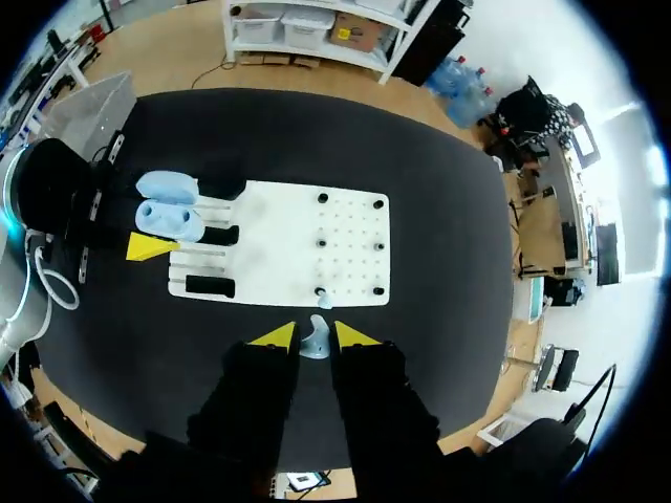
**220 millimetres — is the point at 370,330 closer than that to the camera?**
Nope

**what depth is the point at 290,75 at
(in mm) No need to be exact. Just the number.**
1179

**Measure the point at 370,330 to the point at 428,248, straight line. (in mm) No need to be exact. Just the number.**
156

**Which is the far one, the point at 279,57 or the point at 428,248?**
point at 279,57

